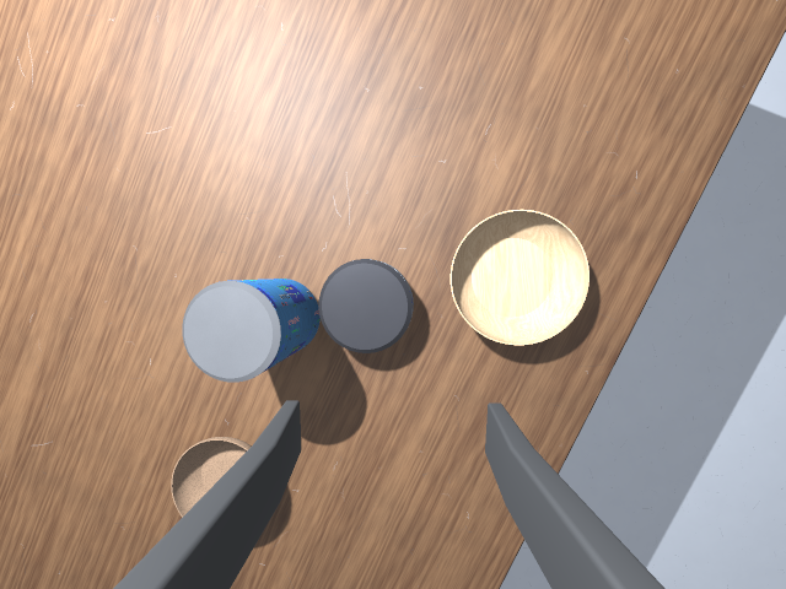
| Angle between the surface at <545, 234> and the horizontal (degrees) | 43° |
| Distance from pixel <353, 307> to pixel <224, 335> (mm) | 109 mm |
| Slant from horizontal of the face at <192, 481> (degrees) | 43° |
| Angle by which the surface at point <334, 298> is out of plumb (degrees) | 90° |
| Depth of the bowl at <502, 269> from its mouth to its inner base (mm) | 28 mm |
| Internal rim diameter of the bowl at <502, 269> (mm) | 114 mm |
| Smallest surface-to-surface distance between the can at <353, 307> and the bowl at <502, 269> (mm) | 35 mm |
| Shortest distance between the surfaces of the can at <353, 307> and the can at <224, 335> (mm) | 7 mm |
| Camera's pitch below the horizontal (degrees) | 84° |
